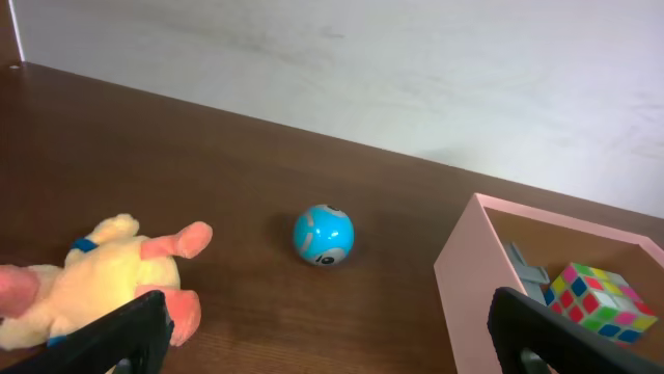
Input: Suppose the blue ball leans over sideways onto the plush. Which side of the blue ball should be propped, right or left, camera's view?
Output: Left
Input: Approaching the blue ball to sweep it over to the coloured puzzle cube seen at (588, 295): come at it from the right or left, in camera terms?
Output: Left
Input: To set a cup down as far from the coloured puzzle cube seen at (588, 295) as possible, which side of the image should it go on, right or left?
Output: Left
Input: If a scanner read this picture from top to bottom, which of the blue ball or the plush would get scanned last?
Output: The plush
